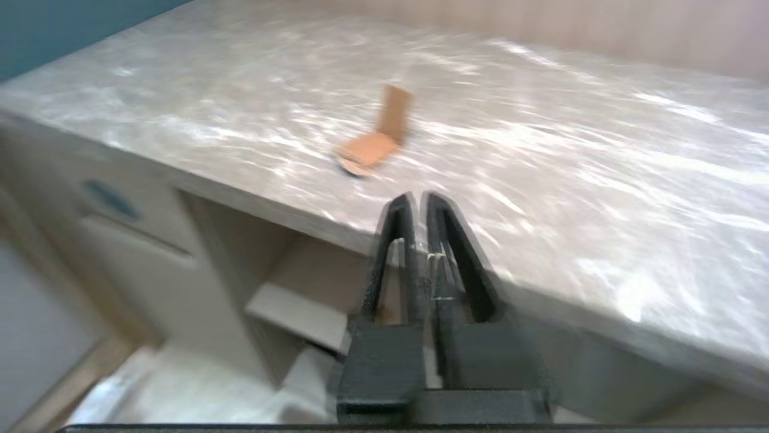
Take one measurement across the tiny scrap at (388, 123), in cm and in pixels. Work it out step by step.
Physical size ≈ 10.9 cm
Edge pixels: (349, 172), (411, 95)
Apparent size = √((411 − 349)² + (172 − 95)²) = 99 px
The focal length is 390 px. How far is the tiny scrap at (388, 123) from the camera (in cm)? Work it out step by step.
Depth = focal length × physical size ÷ apparent size = 390 × 10.9 ÷ 99 = 42.9 cm
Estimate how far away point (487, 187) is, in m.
0.396
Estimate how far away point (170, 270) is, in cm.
77.4
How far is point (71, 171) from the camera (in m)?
0.639
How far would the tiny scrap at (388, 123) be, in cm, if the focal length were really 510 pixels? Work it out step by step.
Depth = focal length × physical size ÷ apparent size = 510 × 10.9 ÷ 99 = 56.2 cm
